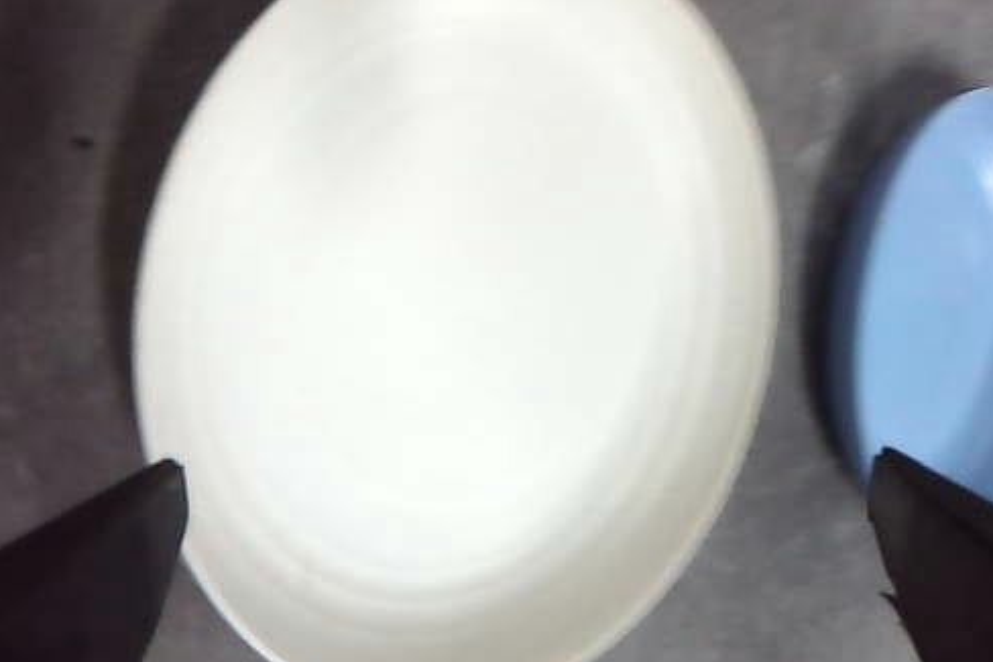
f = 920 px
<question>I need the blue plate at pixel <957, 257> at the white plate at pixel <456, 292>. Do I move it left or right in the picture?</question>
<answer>left</answer>
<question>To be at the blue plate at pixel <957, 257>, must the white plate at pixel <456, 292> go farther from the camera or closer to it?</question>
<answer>farther</answer>
